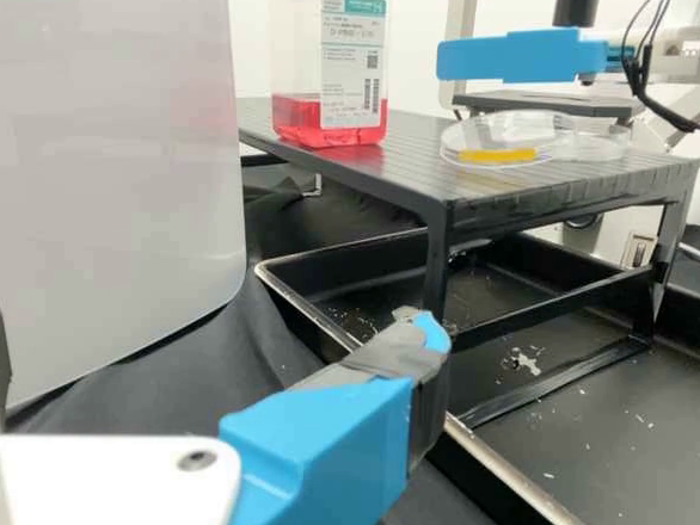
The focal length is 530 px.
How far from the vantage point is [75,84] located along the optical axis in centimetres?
32.8

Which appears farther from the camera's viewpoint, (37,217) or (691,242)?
(691,242)

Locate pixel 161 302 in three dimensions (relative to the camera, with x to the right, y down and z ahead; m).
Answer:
(-0.140, 0.030, 0.402)

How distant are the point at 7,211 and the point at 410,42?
0.777 meters

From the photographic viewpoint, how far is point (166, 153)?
37.8 centimetres

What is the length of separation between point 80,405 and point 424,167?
0.261 meters

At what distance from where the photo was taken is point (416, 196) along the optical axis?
270 millimetres

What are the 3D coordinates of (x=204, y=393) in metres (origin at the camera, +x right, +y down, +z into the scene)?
(-0.096, 0.087, 0.355)

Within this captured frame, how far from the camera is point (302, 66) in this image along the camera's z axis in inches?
14.80

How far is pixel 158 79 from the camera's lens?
361 mm

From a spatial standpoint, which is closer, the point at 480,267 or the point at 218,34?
the point at 218,34

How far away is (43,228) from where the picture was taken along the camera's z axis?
337 millimetres

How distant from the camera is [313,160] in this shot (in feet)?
1.186

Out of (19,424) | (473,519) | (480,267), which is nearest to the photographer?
(473,519)

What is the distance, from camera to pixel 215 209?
1.374ft

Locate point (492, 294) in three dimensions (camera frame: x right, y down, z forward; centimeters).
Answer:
(13.5, 3.0, 50.3)

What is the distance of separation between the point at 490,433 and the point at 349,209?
0.472m

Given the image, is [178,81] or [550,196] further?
[178,81]

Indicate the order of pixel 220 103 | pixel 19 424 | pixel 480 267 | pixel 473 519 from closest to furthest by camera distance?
pixel 473 519
pixel 19 424
pixel 220 103
pixel 480 267

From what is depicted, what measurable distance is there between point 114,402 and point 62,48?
0.216m

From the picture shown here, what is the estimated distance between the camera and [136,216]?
374mm

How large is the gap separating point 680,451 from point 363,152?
10.56 inches

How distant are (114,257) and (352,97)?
7.82 inches
